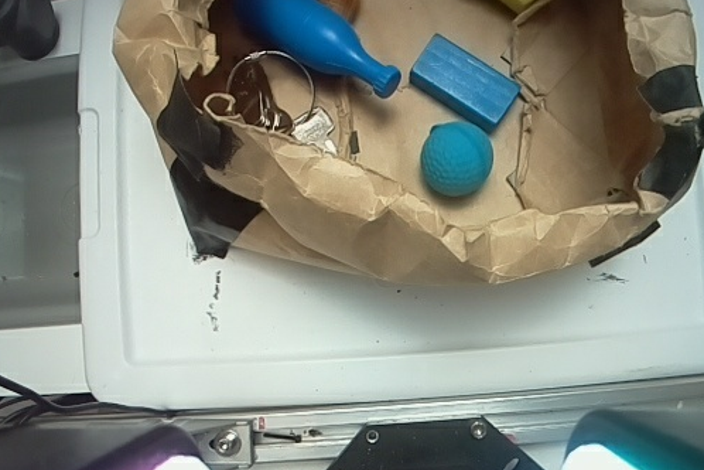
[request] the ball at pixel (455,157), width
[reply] 0.039 meters
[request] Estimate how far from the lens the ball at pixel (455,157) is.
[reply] 0.250 meters
